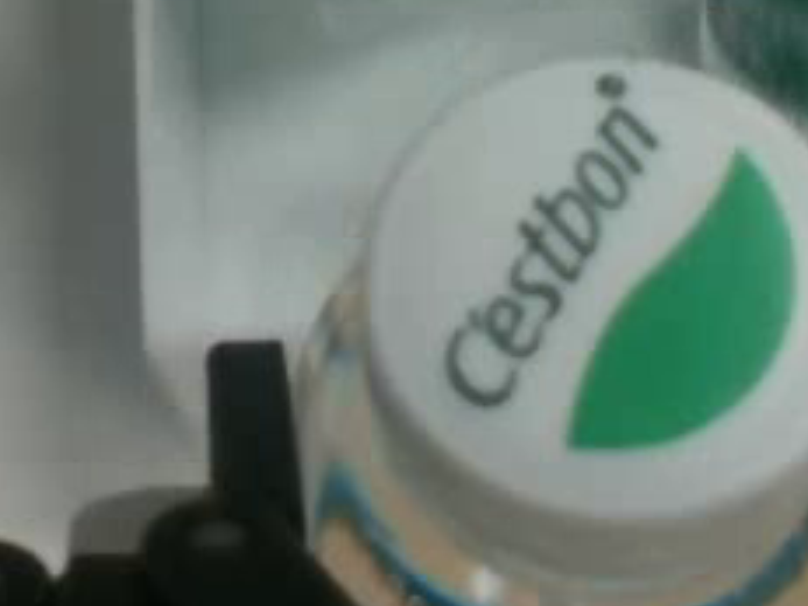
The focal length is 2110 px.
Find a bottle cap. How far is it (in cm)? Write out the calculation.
Location: (617, 281)
Endpoints: (617, 61), (617, 576)
Apparent span = 576 − 61 = 515 px
Actual span ≈ 3.5 cm
Depth = focal length × actual span ÷ apparent span = 2110 × 3.5 ÷ 515 = 14.3 cm
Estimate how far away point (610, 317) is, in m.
0.139
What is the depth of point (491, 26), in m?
0.512
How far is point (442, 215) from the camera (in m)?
0.144
